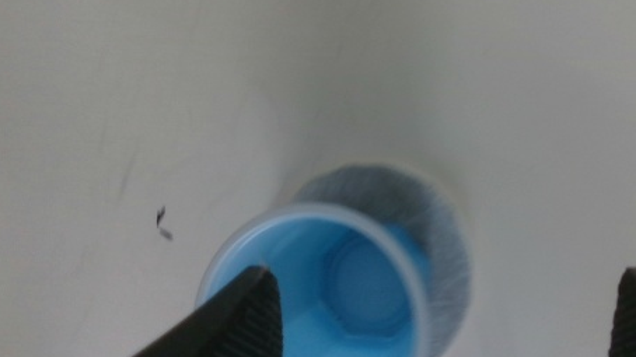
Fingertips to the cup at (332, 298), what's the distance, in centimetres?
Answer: Roughly 15.3 cm
